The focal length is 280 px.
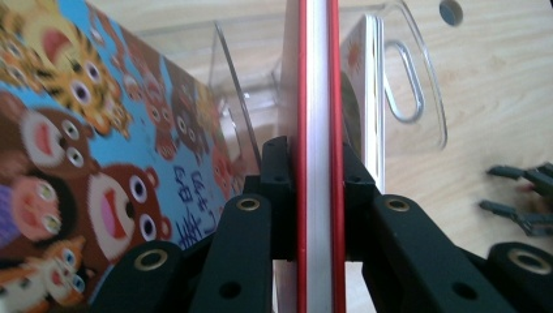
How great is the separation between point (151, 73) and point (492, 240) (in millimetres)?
509

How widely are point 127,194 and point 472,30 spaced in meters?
0.571

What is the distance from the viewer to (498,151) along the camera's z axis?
45.2 centimetres

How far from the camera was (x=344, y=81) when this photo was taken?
0.281 meters

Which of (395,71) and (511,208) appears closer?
(395,71)

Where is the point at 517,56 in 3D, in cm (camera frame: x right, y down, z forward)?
(42.0, -17.5, 49.1)

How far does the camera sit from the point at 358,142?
238 millimetres

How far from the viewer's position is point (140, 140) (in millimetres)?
141

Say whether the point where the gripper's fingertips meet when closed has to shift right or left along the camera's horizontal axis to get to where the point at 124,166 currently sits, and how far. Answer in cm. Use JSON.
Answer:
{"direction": "left", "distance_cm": 7.6}

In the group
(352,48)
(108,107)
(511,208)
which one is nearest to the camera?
(108,107)

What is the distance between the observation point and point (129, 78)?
5.80 inches

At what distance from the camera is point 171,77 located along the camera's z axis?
0.206 metres

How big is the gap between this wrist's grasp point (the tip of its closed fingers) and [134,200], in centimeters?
7.5

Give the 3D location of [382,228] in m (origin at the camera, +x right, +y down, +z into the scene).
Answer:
(0.026, 0.017, 0.068)

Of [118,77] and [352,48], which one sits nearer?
[118,77]

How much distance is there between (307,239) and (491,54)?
56.9 cm

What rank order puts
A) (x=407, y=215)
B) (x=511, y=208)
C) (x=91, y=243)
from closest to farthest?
(x=407, y=215), (x=91, y=243), (x=511, y=208)

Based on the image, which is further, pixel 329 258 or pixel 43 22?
pixel 43 22

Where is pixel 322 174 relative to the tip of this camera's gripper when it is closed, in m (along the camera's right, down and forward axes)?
(0.003, 0.003, -0.034)

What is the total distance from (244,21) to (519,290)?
226mm

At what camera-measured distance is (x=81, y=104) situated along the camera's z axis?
107 mm

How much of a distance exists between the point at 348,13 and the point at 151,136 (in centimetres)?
20.3

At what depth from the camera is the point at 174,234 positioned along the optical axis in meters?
0.149

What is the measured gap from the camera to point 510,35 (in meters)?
0.492

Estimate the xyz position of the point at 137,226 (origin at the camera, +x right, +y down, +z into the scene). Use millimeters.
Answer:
(-59, 30, 120)

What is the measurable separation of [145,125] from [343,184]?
0.117 metres

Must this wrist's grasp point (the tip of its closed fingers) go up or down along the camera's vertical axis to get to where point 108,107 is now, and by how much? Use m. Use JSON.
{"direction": "up", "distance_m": 0.023}
